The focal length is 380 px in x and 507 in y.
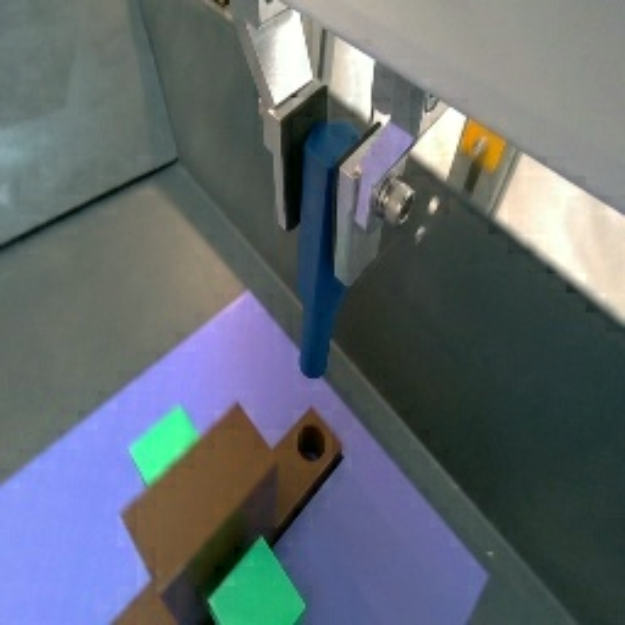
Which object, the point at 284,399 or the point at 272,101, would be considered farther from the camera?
the point at 284,399

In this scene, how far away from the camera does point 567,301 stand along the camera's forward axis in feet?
0.765

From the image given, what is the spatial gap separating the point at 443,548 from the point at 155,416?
0.198m

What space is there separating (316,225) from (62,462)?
20.8 centimetres

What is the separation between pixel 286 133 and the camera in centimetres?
12.9

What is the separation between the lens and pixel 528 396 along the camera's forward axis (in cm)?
26.2

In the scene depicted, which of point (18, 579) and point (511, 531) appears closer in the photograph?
point (18, 579)

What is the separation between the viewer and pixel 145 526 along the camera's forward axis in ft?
0.493

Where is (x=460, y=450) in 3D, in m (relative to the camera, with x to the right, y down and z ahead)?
(0.125, 0.084, 0.306)

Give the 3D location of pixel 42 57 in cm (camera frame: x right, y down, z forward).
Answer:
(-28.9, -21.1, 41.5)

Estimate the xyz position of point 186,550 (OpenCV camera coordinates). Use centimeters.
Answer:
(-4.6, 7.0, 14.8)

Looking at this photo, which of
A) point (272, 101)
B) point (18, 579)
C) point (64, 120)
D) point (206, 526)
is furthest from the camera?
point (64, 120)

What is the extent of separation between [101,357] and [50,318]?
0.211ft

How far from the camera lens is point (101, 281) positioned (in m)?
0.383

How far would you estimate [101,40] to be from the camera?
17.57 inches

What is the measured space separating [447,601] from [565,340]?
14.1 centimetres

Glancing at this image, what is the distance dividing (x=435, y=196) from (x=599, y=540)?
204 millimetres

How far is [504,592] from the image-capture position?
0.906ft

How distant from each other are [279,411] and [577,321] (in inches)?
7.71

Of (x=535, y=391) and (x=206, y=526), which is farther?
(x=535, y=391)

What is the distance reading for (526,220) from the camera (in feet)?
1.179

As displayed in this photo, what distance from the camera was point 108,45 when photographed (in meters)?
0.450

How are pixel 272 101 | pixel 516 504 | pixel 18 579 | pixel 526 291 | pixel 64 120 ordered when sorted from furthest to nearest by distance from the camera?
pixel 64 120
pixel 516 504
pixel 526 291
pixel 18 579
pixel 272 101
